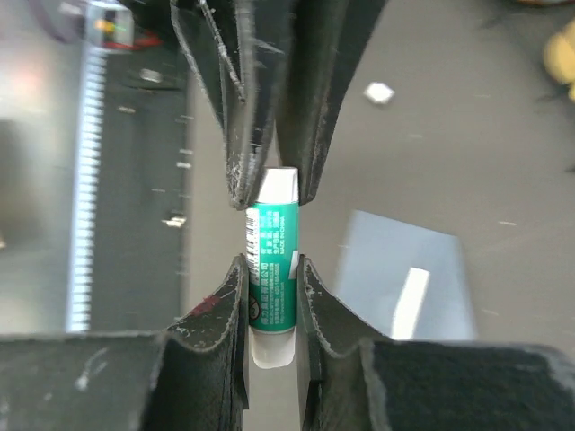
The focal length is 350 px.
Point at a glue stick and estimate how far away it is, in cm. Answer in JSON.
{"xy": [272, 256], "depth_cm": 12.2}
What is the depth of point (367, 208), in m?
0.438
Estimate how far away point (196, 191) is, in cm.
43.1
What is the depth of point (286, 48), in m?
0.096
